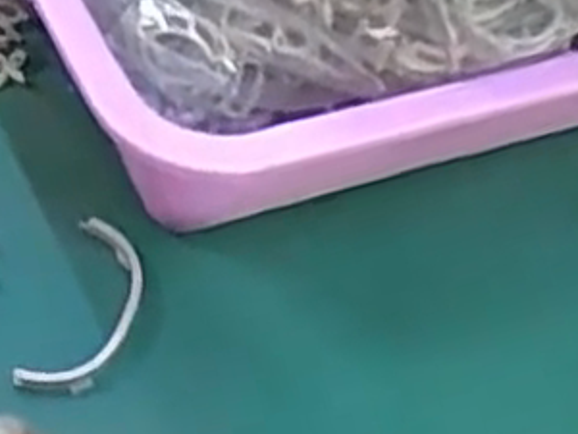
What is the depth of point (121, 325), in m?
0.414
